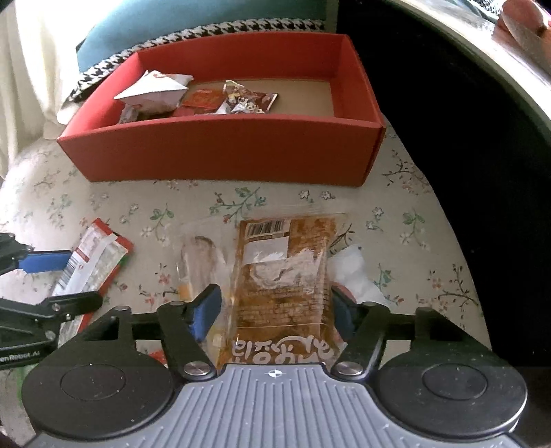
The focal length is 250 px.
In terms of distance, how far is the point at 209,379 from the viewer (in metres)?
0.05

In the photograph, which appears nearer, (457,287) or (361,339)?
(361,339)

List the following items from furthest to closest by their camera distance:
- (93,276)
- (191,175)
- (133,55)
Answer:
1. (133,55)
2. (191,175)
3. (93,276)

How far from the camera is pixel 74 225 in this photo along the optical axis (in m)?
0.20

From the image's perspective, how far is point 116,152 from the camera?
18.5 centimetres

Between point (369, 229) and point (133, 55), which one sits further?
point (133, 55)

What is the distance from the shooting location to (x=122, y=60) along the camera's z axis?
252 mm

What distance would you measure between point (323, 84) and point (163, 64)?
0.707ft

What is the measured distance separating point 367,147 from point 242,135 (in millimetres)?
88

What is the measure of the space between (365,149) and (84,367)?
0.633 feet

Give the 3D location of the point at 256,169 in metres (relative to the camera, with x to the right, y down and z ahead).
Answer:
(-0.014, -0.051, 0.201)

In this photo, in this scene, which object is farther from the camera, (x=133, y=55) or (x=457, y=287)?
(x=133, y=55)

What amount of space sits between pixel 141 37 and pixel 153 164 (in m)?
0.22

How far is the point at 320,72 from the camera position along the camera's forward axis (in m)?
0.28

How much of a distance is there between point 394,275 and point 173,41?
1.235 feet

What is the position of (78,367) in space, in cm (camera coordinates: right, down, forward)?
(-5.0, 3.4, 4.5)

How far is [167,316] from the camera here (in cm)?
8.2

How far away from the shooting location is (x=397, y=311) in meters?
0.17

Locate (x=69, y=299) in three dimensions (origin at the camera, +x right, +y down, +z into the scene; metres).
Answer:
(-0.142, 0.047, 0.132)

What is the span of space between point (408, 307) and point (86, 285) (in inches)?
10.18

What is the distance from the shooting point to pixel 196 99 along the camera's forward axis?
0.875 feet

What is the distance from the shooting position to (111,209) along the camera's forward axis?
8.30 inches

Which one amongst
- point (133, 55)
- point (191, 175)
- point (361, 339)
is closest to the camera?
point (361, 339)
